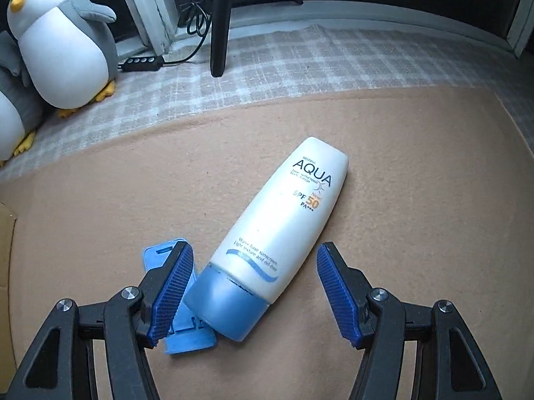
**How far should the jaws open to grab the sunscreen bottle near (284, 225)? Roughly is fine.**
~0.05 m

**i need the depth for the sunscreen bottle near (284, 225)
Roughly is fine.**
~0.13 m

